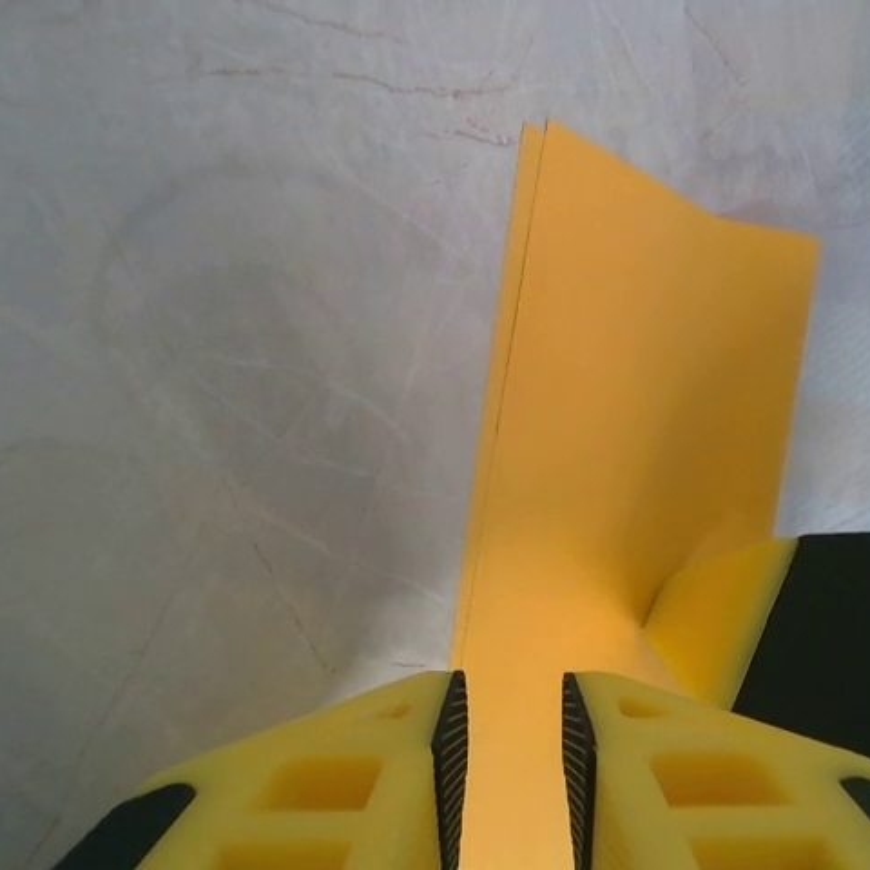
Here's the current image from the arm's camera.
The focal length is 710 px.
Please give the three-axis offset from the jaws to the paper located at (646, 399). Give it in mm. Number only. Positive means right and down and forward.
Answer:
+27, -17, +63
